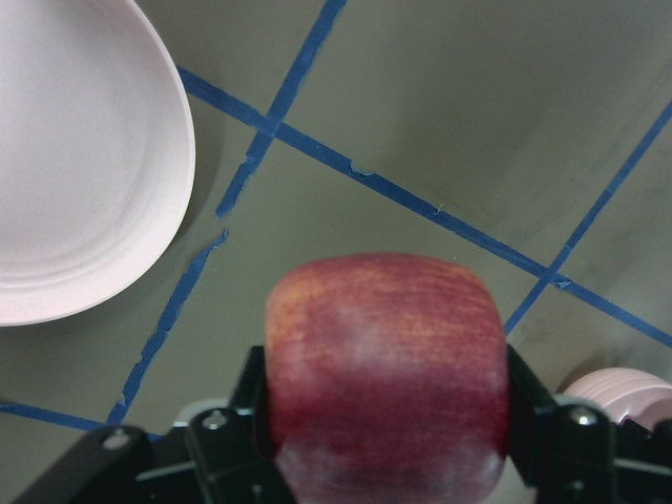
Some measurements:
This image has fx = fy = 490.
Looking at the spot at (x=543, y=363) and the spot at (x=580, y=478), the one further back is the spot at (x=543, y=363).
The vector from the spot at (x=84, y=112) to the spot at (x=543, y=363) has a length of 389 millimetres.
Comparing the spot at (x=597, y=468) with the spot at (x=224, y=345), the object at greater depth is the spot at (x=224, y=345).
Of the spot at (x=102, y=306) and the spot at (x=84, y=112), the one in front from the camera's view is the spot at (x=84, y=112).
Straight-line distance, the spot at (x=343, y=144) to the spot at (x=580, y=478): 240 millimetres.
